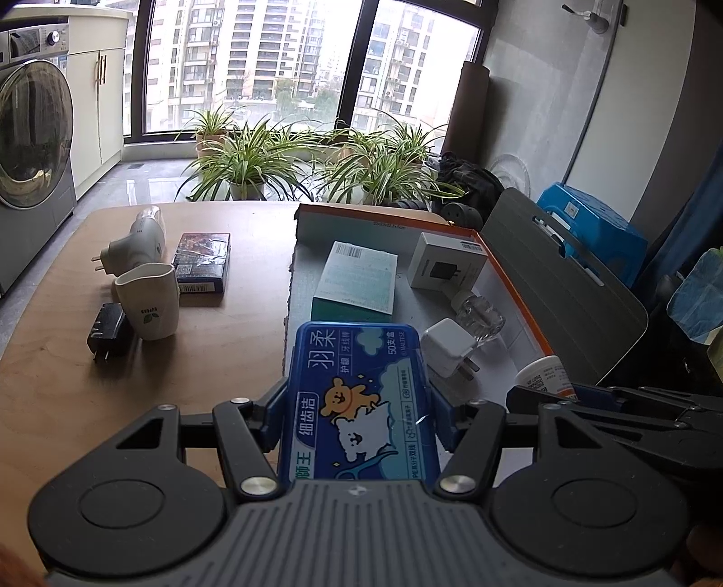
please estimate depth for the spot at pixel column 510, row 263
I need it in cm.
87.4 cm

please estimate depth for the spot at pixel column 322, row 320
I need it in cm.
29.7 cm

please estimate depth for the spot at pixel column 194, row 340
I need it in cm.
26.3 cm

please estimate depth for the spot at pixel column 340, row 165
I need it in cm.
116.6 cm

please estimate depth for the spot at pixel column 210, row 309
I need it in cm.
29.4 cm

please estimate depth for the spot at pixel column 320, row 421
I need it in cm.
12.0 cm

